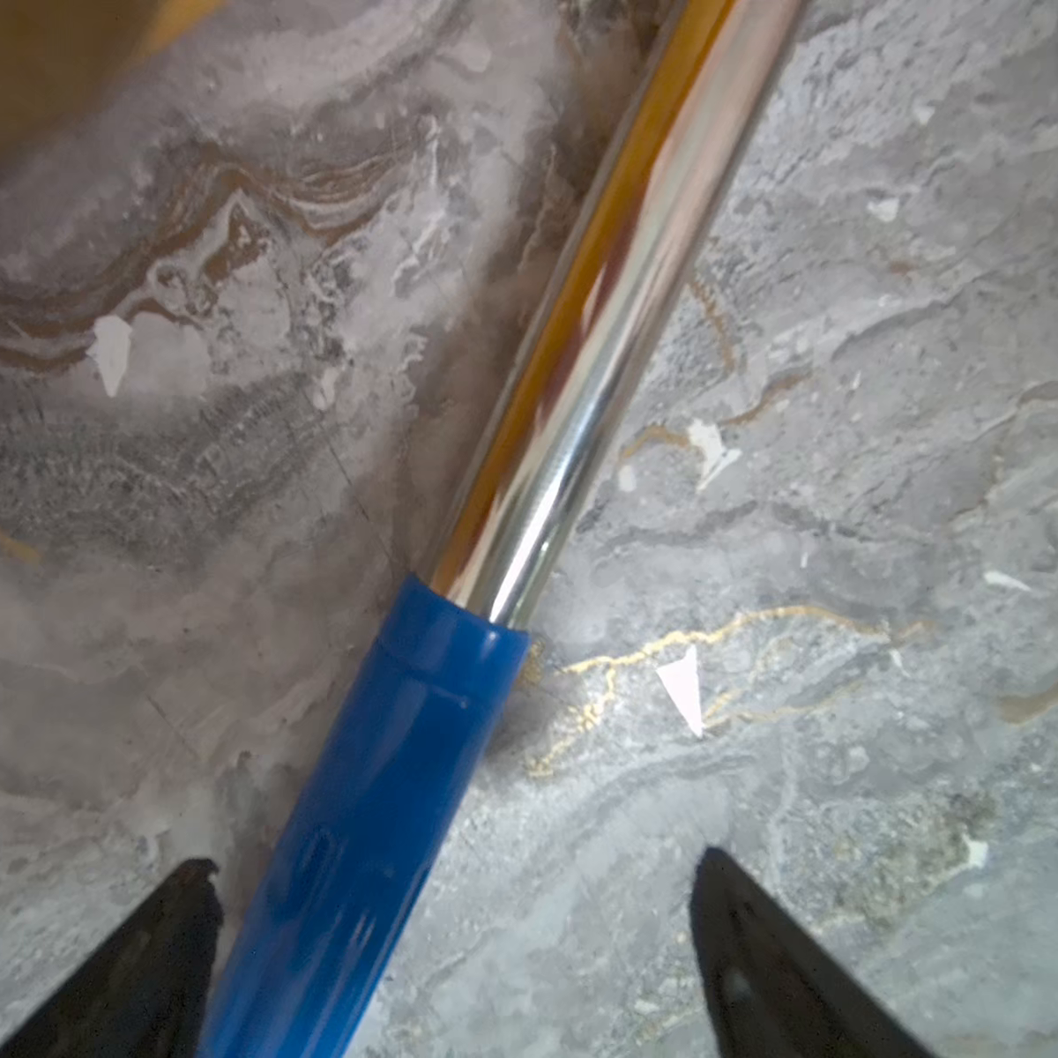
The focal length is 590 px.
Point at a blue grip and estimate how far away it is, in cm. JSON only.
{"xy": [418, 718], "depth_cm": 9.8}
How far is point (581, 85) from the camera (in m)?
0.112
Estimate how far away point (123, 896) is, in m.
0.118
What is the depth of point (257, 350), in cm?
10.9
